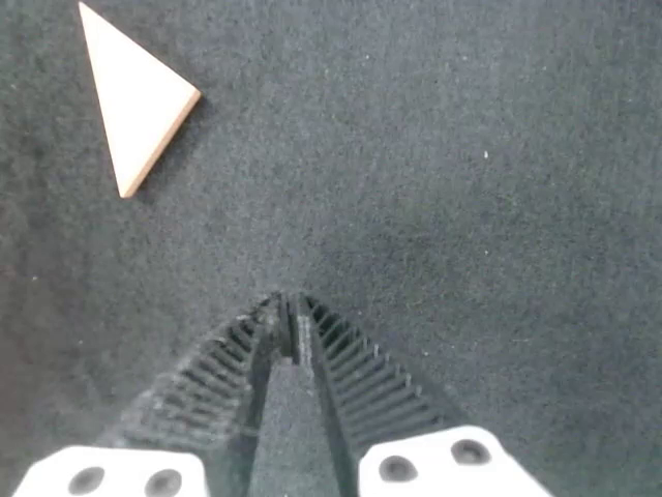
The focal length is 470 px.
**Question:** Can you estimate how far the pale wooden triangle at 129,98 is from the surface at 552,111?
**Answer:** Approximately 11.3 cm

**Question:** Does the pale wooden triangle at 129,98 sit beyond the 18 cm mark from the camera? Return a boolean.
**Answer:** False

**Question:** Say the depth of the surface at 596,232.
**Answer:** Approximately 13.7 cm

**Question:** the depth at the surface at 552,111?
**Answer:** Approximately 13.1 cm

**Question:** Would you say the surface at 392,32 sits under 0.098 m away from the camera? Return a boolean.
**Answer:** False

